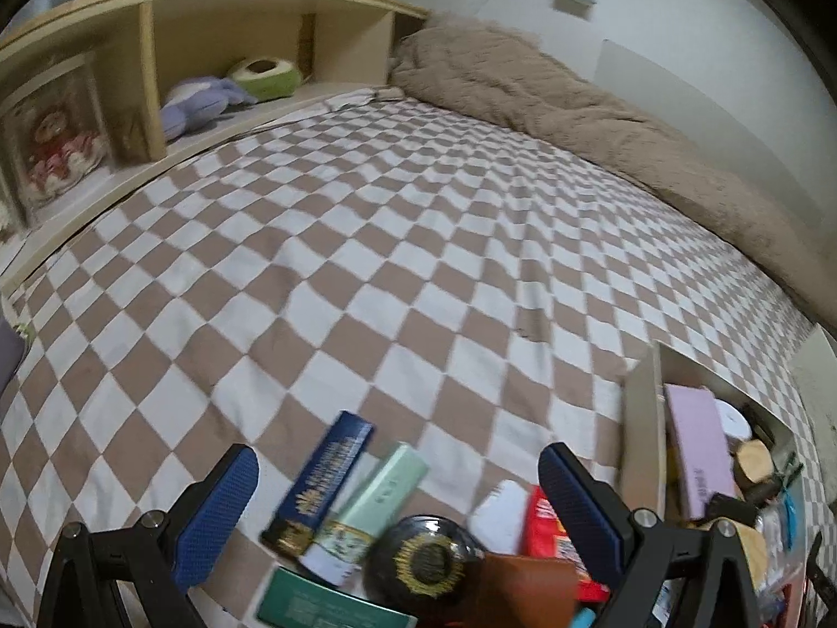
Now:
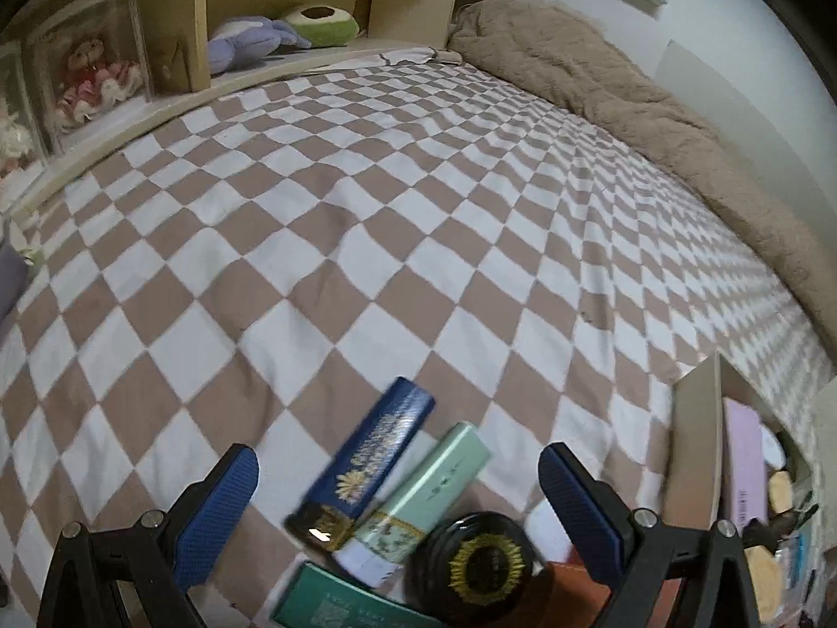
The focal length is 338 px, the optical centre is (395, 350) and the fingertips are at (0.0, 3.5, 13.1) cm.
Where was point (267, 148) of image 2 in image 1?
[222, 216]
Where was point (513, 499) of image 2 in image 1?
[455, 503]
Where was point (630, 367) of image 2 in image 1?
[571, 371]
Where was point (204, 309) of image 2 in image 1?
[181, 370]
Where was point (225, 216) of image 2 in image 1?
[190, 286]
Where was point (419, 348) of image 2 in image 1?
[360, 384]
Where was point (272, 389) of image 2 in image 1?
[241, 431]
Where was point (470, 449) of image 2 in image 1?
[408, 464]
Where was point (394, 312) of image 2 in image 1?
[337, 356]
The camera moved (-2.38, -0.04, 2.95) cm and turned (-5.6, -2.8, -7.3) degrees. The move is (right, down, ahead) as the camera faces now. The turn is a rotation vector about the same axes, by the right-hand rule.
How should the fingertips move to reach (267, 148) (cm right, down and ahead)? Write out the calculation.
Same point in image 1: (222, 216)
Lens distortion: too large to triangulate
Estimated depth ≈ 24.1 cm
Right of the camera ≈ -11.1 cm
Down from the camera ≈ -17.6 cm
Offset = (right, down, depth) - fingertips = (-11.1, -17.6, 24.1) - (0.0, 3.5, 13.1) = (-11.1, -21.1, 11.0) cm
Is that point where the fingertips would close? no
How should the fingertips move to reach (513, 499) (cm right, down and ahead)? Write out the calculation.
Same point in image 1: (455, 503)
Lens distortion: too large to triangulate
Estimated depth ≈ 13.8 cm
Right of the camera ≈ 5.4 cm
Down from the camera ≈ 6.8 cm
Offset = (right, down, depth) - fingertips = (5.4, 6.8, 13.8) - (0.0, 3.5, 13.1) = (5.4, 3.3, 0.7) cm
Is that point where the fingertips would close? no
